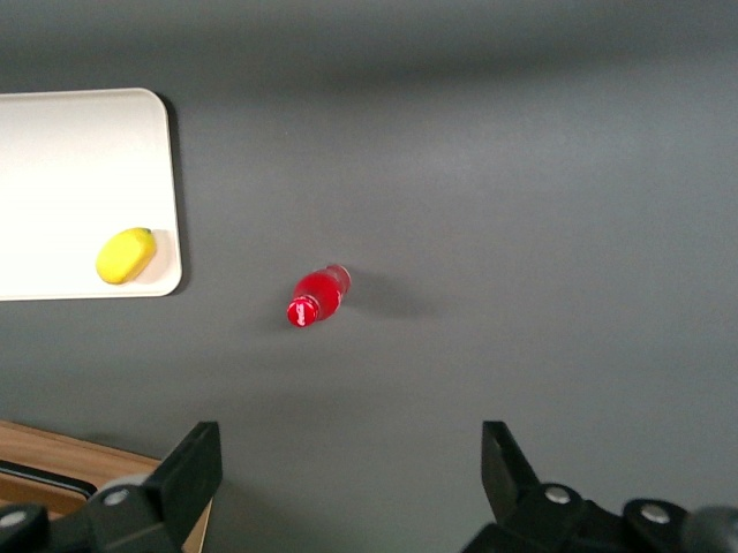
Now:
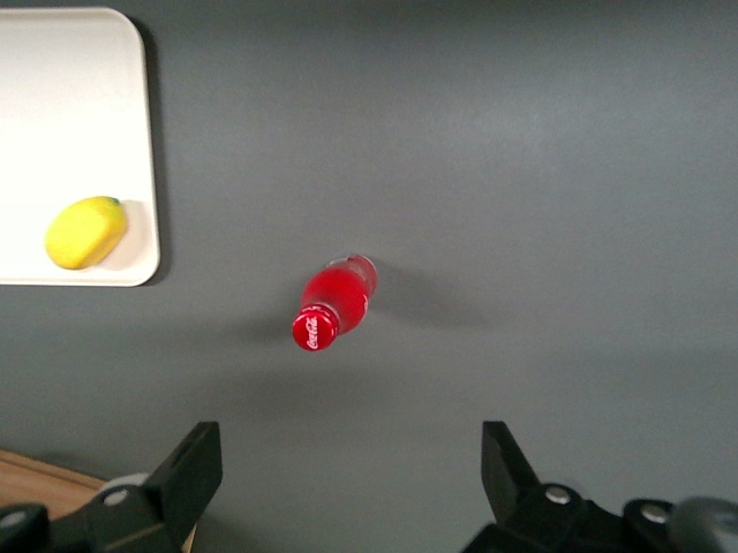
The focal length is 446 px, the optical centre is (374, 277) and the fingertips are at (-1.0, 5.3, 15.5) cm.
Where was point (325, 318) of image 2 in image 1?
[309, 304]
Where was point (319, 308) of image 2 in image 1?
[305, 298]
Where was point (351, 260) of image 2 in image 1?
[329, 268]
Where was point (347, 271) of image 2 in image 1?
[325, 275]
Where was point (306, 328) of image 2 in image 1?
[296, 312]
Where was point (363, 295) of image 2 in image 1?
[337, 291]
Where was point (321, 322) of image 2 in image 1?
[306, 307]
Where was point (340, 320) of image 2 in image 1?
[320, 307]
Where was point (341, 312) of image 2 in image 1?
[321, 301]
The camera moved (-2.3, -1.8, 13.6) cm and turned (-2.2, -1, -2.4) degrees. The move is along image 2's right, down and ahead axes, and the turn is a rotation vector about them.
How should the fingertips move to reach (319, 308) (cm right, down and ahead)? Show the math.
Same point in image 1: (305, 298)
Lens distortion: small
Corrected for the turn = (305, 298) rotated by (2.2, 1, 2.4) degrees = (313, 278)
Shift in y = 278 − 308 = -30 px
Pixels from centre = 278 − 277 = 1 px
Depth = (focal length × move down − pixels from centre × move ahead) / shift = (446 × (-1.8) − 1 × 13.6) / (-30) = (-802.8 − 13.6) / (-30) = -816.4 / (-30) = 27.2 cm
Right of the camera = (x − centre x) × depth / focal length = (319 − 374) × 27.2 / 446 = -3.4 cm
Down from the camera = (y − centre y) × depth / focal length = (308 − 277) × 27.2 / 446 = 1.9 cm
From the fingertips = (right, down, depth) − fingertips = (-3.4, 1.9, 27.2) − (-1.0, 5.3, 15.5) = (-2.4, -3.4, 11.7) cm
Between the fingers? no
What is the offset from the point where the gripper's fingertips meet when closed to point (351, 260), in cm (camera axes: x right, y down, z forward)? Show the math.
Same point in image 1: (329, 268)
Lens distortion: small
Corrected for the turn = (329, 268) rotated by (2.2, 1, 2.4) degrees = (338, 249)
Shift in x = 338 − 351 = -13 px
Pixels from centre = 338 − 374 = -36 px
Depth = (focal length × move right − pixels from centre × move ahead) / shift = (446 × (-2.3) − (-36) × 13.6) / (-13) = (-1025.8 − (-489.6)) / (-13) = -536.2 / (-13) = 41.2 cm
Right of the camera = (x − centre x) × depth / focal length = (351 − 374) × 41.2 / 446 = -2.1 cm
Down from the camera = (y − centre y) × depth / focal length = (260 − 277) × 41.2 / 446 = -1.6 cm
From the fingertips = (right, down, depth) − fingertips = (-2.1, -1.6, 41.2) − (-1.0, 5.3, 15.5) = (-1.1, -6.9, 25.7) cm
Between the fingers? no
